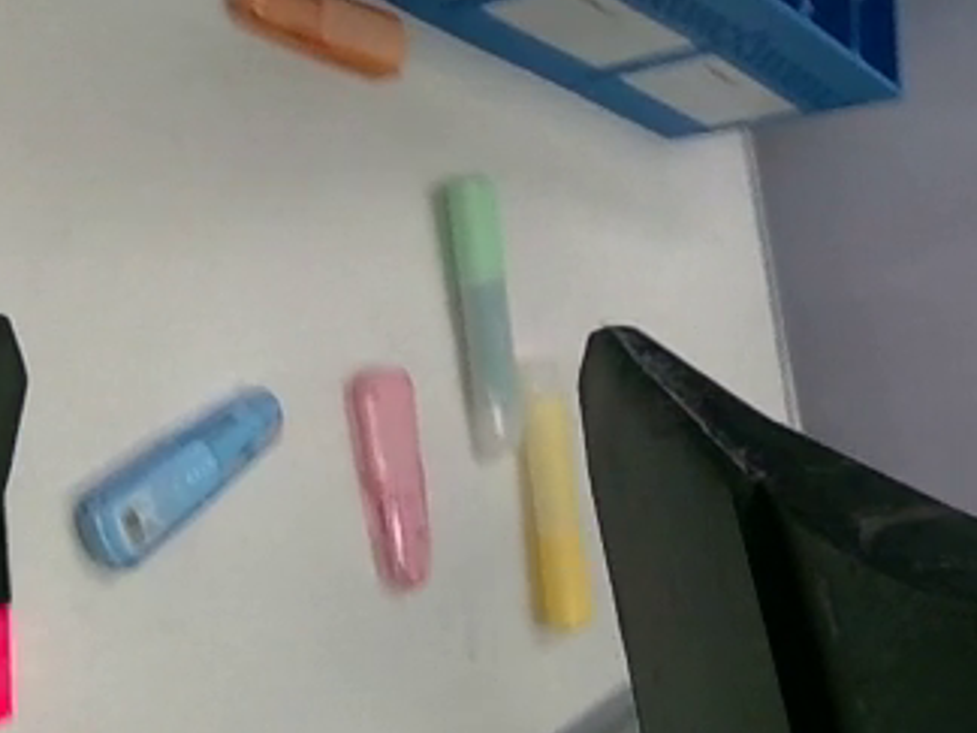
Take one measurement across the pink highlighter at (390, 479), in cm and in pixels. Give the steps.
Actual size ≈ 8.8 cm
Endpoints: (377, 368), (404, 590)
Size in the image = √((404 - 377)² + (590 - 368)²) = 224 px
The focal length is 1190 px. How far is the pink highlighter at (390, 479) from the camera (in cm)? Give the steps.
Distance from the camera = focal length × actual size / size in the image = 1190 × 8.8 / 224 = 46.8 cm
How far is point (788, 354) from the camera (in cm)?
78.7
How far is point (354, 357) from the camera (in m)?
0.465
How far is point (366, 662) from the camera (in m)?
0.451
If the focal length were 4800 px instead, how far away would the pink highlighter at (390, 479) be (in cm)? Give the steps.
Distance from the camera = focal length × actual size / size in the image = 4800 × 8.8 / 224 = 188.6 cm
